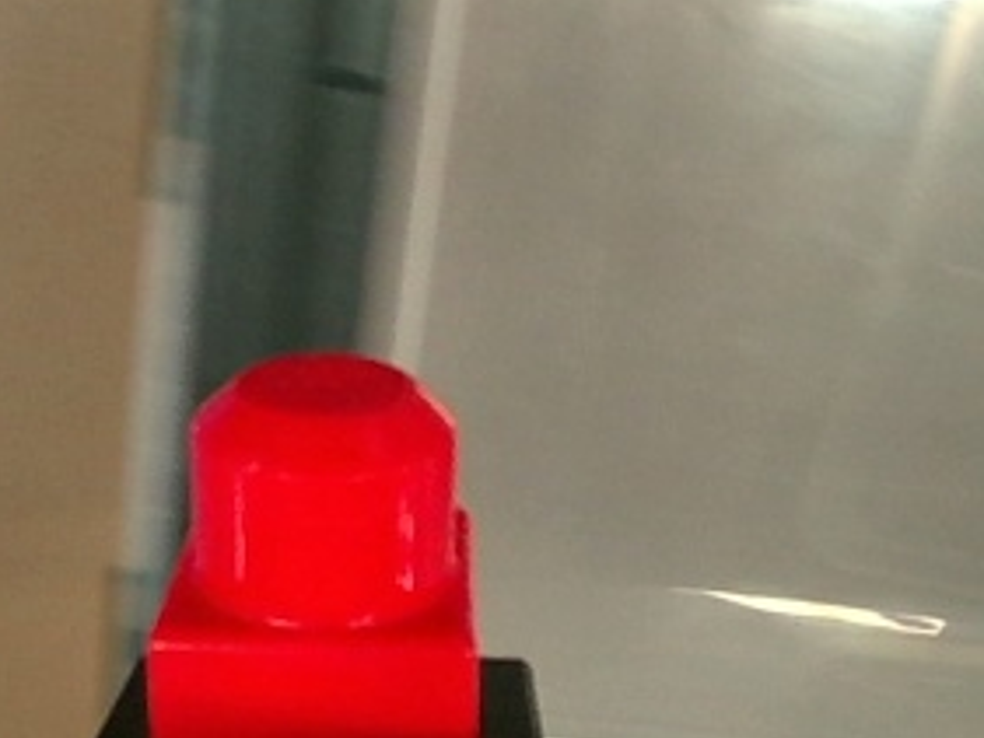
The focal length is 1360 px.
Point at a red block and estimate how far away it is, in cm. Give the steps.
Position in the image: (313, 662)
Edge pixels: (148, 664), (477, 664)
Size in the image = 477 − 148 = 329 px
Actual size ≈ 3.2 cm
Distance = focal length × actual size / size in the image = 1360 × 3.2 / 329 = 13.2 cm
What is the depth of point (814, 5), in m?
0.375
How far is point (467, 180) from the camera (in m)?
0.386
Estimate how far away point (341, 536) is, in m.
0.129
